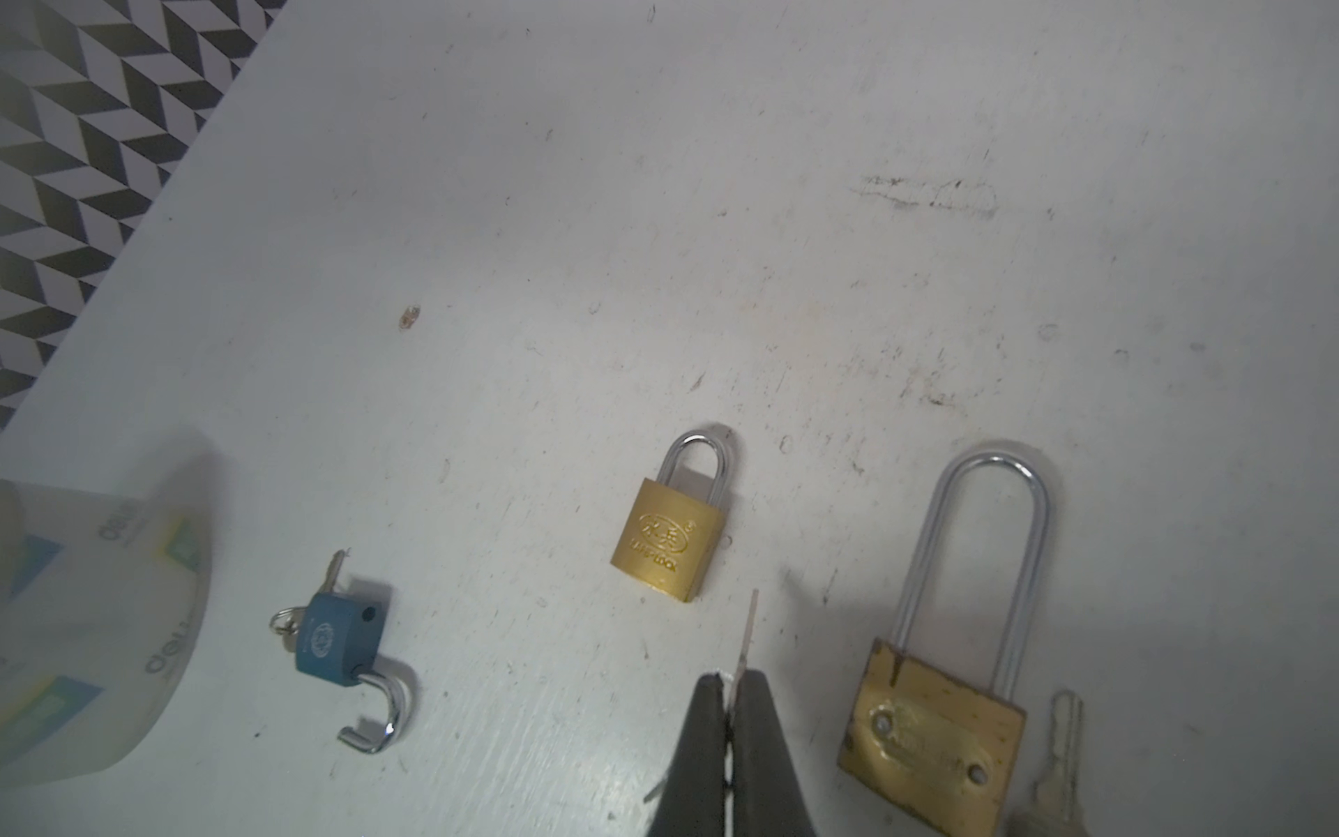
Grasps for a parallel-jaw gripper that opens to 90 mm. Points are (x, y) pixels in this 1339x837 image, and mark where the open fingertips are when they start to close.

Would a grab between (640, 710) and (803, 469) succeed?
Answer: No

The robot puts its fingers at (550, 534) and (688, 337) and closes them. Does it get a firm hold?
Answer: No

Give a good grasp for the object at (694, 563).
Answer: [[607, 508], [748, 575]]

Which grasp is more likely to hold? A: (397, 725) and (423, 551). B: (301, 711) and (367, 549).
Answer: B

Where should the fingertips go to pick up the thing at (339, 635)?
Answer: [[338, 723], [368, 558]]

